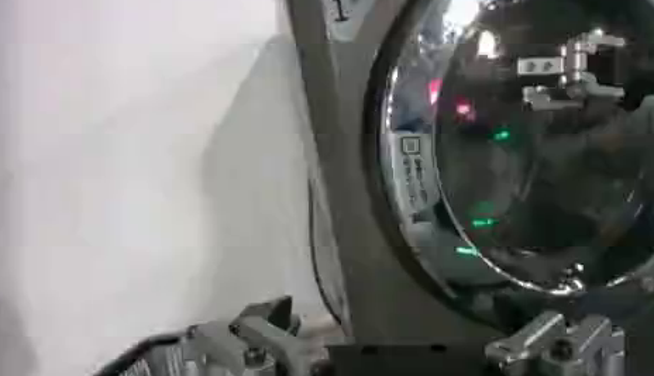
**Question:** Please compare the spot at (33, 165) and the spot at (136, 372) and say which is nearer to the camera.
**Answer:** the spot at (136, 372)

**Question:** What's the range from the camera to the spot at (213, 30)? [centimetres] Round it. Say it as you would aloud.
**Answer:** one hundred thirty-seven centimetres

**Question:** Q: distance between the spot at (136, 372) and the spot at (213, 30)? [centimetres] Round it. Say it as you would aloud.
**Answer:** ninety-one centimetres

